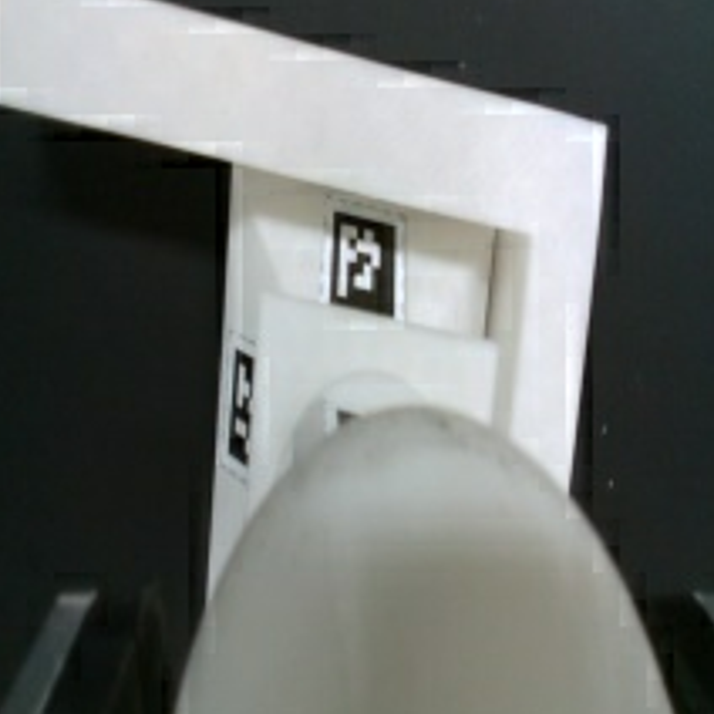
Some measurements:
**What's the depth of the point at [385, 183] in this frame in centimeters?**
14.7 cm

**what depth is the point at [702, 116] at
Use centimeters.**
18.4 cm

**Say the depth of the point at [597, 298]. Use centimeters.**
18.8 cm

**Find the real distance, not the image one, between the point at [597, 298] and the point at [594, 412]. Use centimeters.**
2.3 cm

